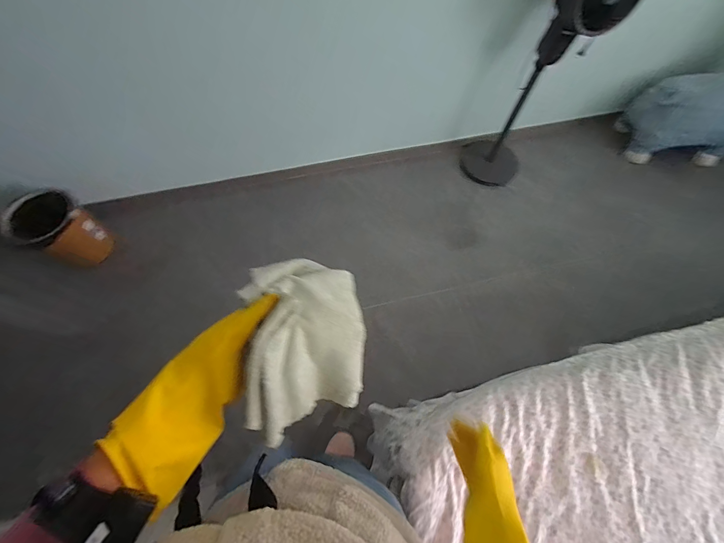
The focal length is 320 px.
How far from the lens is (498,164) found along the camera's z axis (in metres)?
1.632

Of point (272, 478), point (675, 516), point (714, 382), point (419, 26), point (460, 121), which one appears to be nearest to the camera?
point (272, 478)

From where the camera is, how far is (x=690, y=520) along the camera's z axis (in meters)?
0.634

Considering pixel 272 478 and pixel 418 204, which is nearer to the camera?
pixel 272 478

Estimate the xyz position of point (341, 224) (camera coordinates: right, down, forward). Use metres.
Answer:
(-0.099, -0.235, 1.584)

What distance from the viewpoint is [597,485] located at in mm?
647

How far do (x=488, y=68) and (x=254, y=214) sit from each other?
1255 millimetres

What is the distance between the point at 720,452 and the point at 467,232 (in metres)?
1.161

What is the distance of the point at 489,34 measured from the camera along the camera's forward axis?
1284 mm

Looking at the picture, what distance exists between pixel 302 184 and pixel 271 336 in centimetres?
138.5

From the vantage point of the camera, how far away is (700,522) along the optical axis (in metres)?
0.637

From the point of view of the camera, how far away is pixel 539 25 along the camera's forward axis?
3.908 ft

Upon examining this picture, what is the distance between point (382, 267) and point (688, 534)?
1.231m

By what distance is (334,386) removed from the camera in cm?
39.5

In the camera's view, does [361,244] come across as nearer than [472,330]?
No

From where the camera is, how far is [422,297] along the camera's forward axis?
5.030 ft

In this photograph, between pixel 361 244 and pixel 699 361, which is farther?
pixel 361 244

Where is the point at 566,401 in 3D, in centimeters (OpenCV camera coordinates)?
(45.9, 29.1, 72.0)

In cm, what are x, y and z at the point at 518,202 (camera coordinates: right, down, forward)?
(78.3, -34.5, 160.8)

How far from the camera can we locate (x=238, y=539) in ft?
0.737

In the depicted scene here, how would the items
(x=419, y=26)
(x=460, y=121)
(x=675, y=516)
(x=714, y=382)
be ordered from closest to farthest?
(x=675, y=516), (x=714, y=382), (x=419, y=26), (x=460, y=121)

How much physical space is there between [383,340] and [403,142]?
3.295ft

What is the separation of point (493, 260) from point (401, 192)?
57.9 cm
